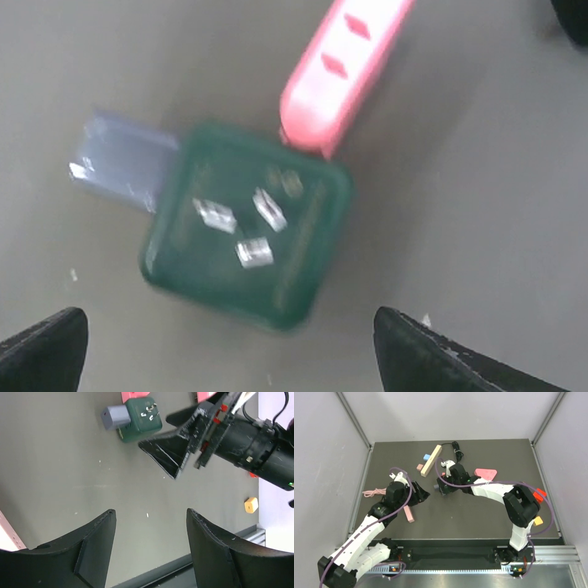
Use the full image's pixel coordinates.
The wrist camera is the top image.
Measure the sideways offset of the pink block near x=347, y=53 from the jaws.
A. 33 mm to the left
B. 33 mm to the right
B
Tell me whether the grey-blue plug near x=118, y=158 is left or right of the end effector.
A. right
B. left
B
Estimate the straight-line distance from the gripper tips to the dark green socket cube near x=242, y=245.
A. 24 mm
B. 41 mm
A
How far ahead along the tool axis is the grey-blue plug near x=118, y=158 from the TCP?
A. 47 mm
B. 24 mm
A
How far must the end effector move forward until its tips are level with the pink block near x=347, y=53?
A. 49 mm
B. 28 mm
A
